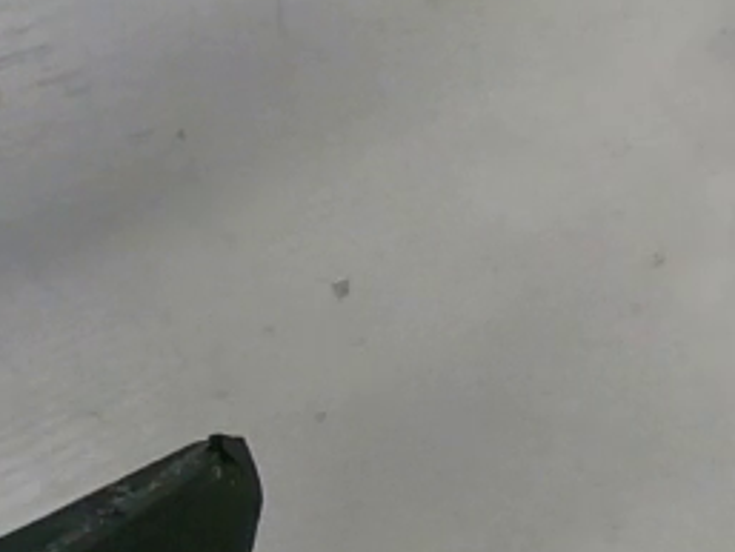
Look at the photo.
i need the depth for point column 238, row 390
Roughly 305 millimeters
How much farther from the camera is point column 590, row 150 than point column 72, row 153?
Roughly 47 millimeters
the camera and point column 44, row 193 less than 500 millimeters apart? Write 1 for yes and 0 for no.
1
distance camera point column 336, row 476
Roughly 316 millimeters
How much distance separates the camera from point column 479, row 244?
Roughly 324 millimeters
what's the real distance point column 72, row 153 to point column 336, row 476
Roughly 98 millimeters
depth from camera for point column 421, row 210
Roughly 317 millimeters
